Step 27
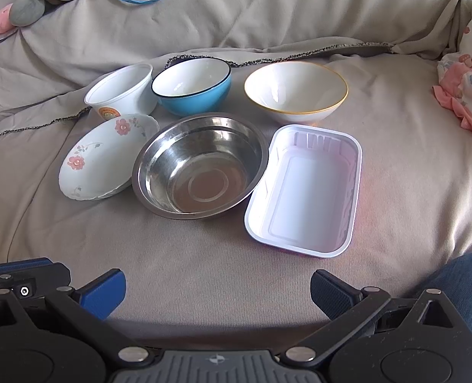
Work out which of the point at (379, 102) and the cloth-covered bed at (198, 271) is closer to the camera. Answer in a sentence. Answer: The cloth-covered bed at (198, 271) is closer.
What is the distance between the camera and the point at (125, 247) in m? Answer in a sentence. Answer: It's roughly 0.347 meters from the lens.
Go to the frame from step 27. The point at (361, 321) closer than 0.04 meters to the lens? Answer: No
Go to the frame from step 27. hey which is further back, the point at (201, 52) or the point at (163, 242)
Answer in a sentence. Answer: My answer is the point at (201, 52).
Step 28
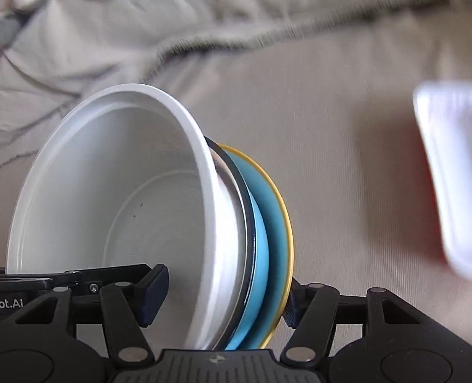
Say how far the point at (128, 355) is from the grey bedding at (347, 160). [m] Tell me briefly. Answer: Somewhere around 0.260 meters.
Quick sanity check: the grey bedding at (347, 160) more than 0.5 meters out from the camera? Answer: No
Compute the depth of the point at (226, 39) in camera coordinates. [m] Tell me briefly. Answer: Around 0.431 meters.
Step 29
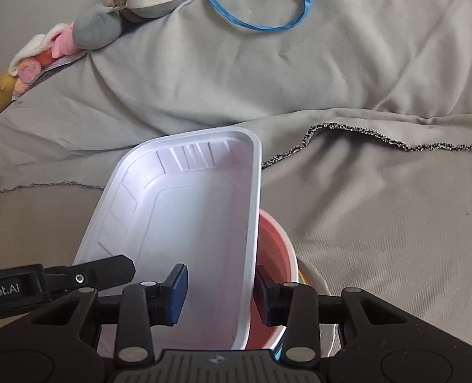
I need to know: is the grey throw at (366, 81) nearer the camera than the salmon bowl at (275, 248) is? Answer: No
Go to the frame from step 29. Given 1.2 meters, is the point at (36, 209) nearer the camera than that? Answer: Yes
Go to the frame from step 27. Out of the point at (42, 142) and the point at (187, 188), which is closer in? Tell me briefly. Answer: Closer: the point at (187, 188)
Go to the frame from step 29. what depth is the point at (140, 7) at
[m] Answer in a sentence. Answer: I'd estimate 0.413 meters.
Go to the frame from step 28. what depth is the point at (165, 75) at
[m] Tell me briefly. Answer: 0.482 meters.
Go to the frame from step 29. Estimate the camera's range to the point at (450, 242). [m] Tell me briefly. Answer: Close to 0.245 meters.
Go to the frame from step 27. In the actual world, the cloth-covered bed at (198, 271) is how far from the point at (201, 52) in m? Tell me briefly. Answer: About 0.499 meters apart.
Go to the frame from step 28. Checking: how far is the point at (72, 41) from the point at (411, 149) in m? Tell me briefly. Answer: Straight line: 0.664 meters.
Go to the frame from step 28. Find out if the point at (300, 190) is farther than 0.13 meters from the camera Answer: Yes
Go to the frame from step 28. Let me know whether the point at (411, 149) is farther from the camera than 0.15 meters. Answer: Yes
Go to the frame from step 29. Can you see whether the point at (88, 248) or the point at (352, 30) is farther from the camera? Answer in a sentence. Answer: My answer is the point at (352, 30).
